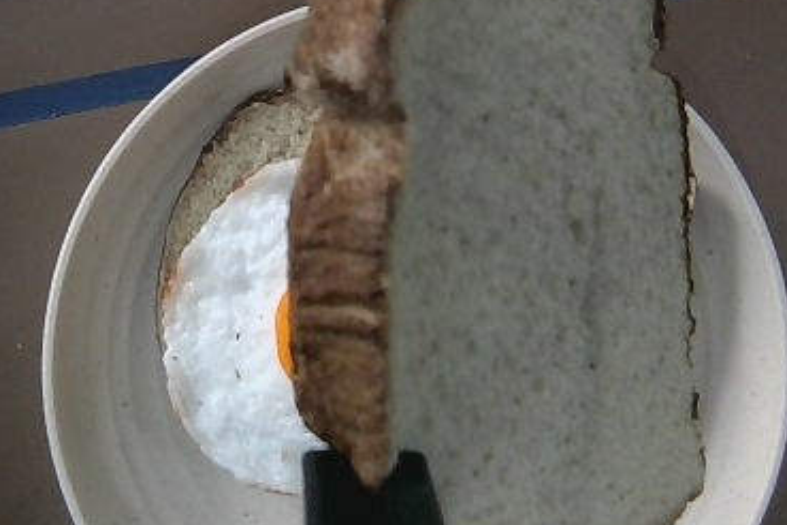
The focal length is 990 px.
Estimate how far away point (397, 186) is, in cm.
13.7
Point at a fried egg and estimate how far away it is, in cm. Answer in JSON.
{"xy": [233, 346], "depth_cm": 26.1}
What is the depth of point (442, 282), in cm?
14.6
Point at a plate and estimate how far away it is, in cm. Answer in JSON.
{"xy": [84, 368], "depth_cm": 26.4}
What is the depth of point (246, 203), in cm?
26.5
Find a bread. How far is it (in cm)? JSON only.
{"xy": [523, 304], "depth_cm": 15.8}
